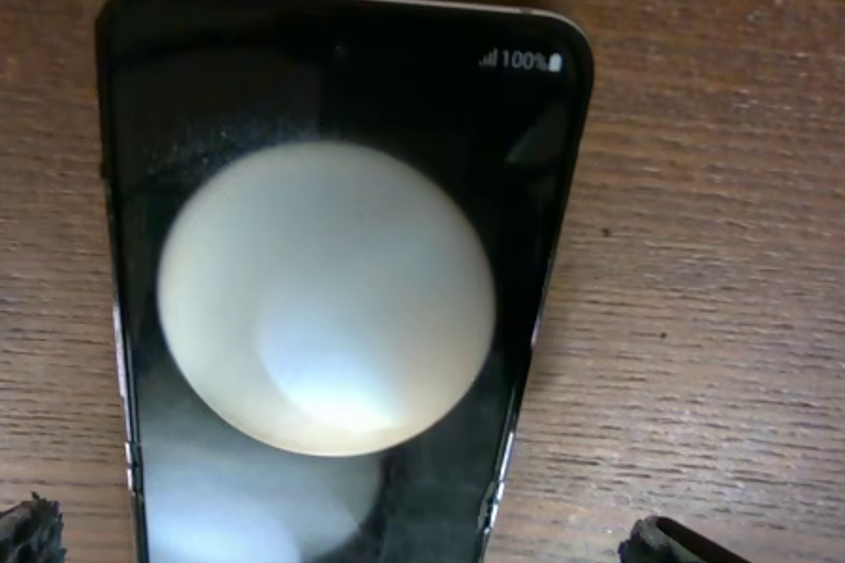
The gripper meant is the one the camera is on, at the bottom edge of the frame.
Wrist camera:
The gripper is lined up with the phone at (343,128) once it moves 0 centimetres left and 6 centimetres up.
